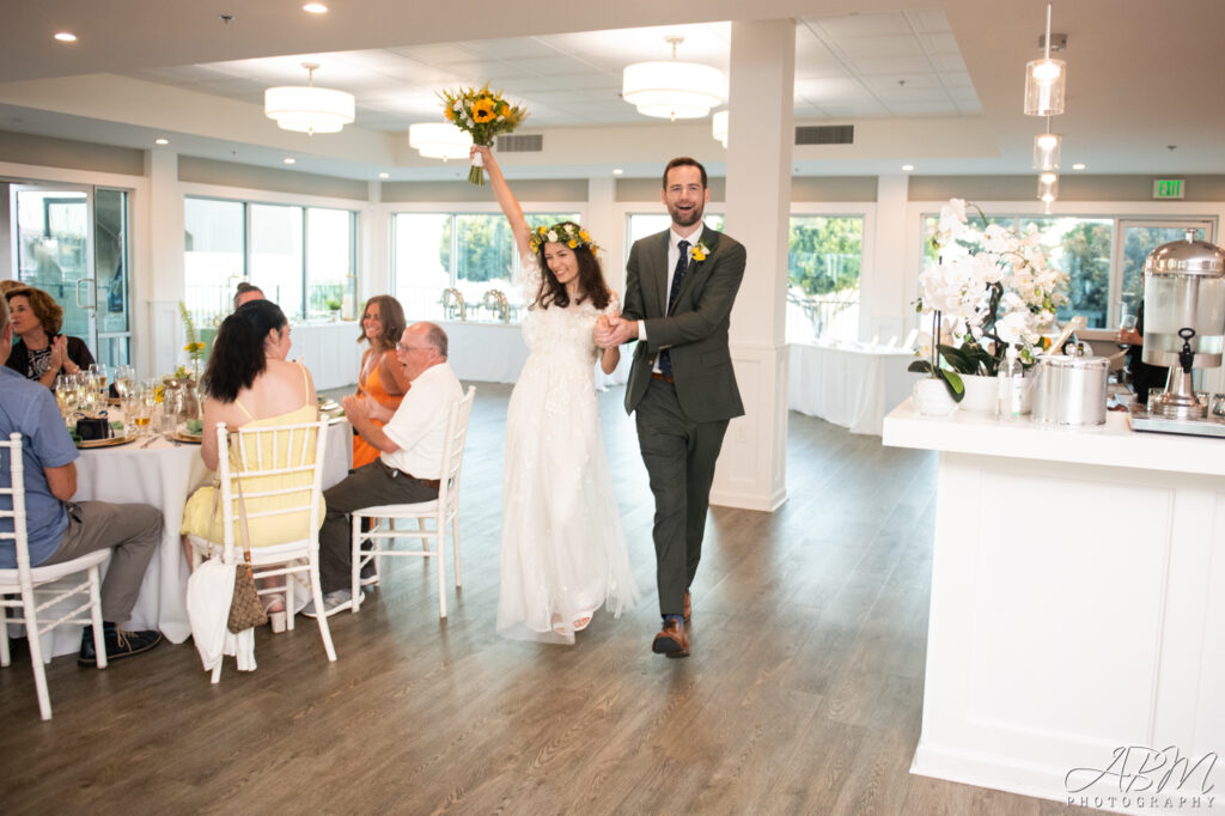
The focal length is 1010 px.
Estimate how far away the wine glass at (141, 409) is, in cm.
464.1
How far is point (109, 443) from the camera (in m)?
3.986
